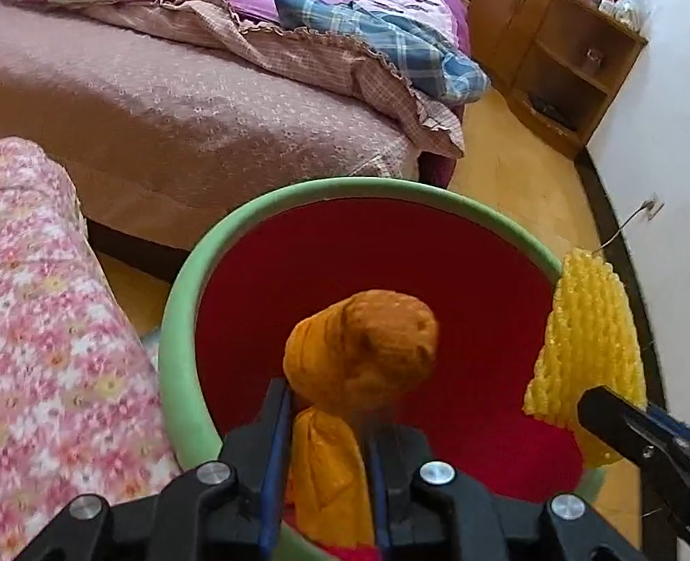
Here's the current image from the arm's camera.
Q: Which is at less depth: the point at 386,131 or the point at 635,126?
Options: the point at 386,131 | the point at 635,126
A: the point at 386,131
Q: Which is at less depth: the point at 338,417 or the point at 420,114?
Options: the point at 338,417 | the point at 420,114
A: the point at 338,417
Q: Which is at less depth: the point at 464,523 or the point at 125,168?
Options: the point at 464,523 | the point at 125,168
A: the point at 464,523
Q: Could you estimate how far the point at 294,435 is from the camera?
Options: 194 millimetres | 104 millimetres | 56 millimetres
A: 104 millimetres
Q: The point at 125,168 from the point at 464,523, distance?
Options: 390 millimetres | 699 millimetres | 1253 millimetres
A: 699 millimetres
